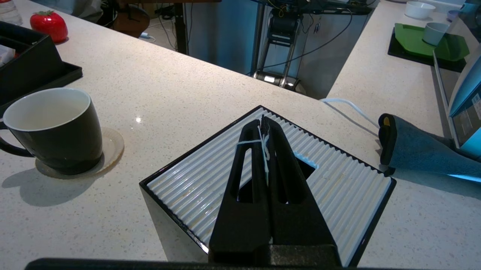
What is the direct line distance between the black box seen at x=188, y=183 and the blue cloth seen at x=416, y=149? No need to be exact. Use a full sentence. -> The black box seen at x=188, y=183 and the blue cloth seen at x=416, y=149 are 37 centimeters apart.
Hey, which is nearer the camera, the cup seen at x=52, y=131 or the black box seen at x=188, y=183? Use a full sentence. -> In the depth comparison of the cup seen at x=52, y=131 and the black box seen at x=188, y=183, the closer one is the black box.
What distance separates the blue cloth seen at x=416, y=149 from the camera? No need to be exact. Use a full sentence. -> The distance between the lens and the blue cloth seen at x=416, y=149 is 37 centimeters.
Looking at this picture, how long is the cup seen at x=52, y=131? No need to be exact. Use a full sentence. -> The true length of the cup seen at x=52, y=131, not its pixel size, is 12 centimeters.
